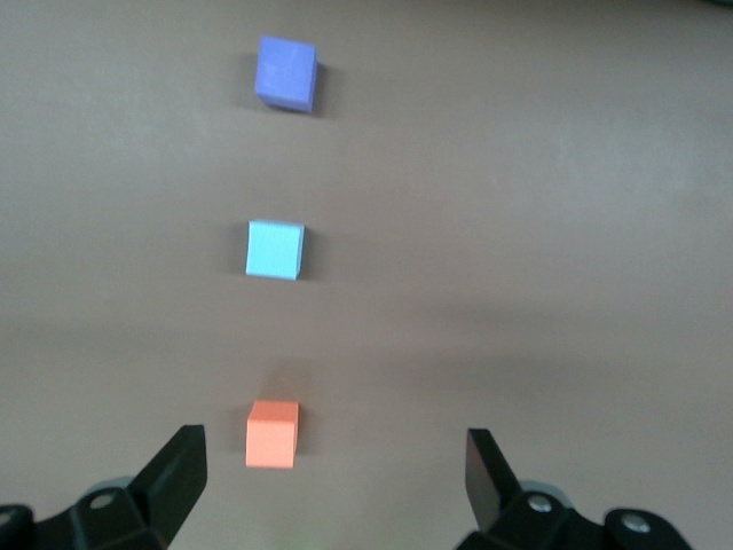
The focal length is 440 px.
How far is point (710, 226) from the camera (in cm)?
61.3
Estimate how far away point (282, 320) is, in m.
0.596
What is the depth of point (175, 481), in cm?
12.6
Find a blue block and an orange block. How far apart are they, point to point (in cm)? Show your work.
Blue block: at (286, 62), depth ≈ 48.5 cm
Orange block: at (273, 418), depth ≈ 57.3 cm
Difference across the image ≈ 42.1 cm
Depth difference = 57.3 − 48.5 = 8.8 cm
Distance = √(difference across the image² + depth difference²) = √(42.1² + 8.8²) = 43.0 cm
